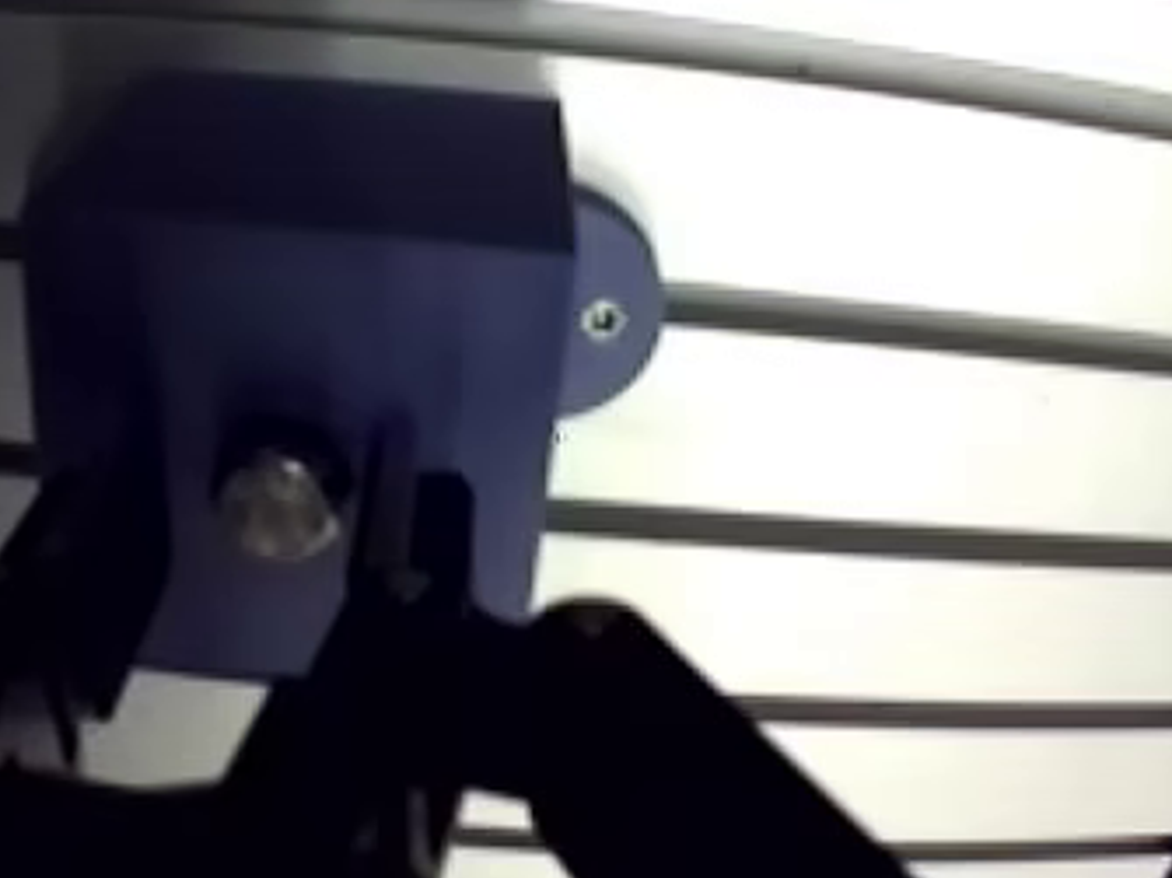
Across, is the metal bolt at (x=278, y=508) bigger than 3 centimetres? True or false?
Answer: False
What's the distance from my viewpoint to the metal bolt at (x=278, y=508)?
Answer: Close to 18 centimetres.
